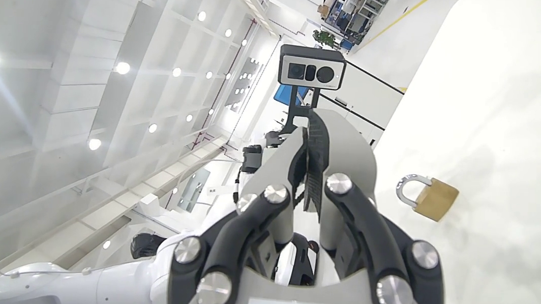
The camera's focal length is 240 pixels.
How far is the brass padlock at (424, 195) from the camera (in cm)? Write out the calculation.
Physical size ≈ 4.3 cm
Edges: (416, 212), (433, 178)
Size in pixels = √((433 − 416)² + (212 − 178)²) = 38 px
Depth = focal length × physical size / size in pixels = 240 × 4.3 / 38 = 27.2 cm
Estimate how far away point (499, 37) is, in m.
0.316
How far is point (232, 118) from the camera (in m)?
6.444
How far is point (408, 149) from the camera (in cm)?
41.5
